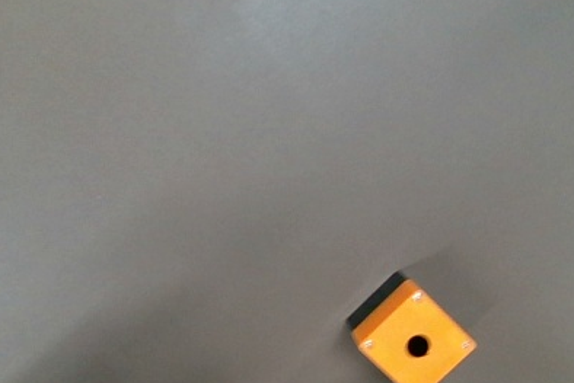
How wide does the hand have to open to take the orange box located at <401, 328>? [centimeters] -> about 10 cm
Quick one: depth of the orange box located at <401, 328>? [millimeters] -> about 479 mm
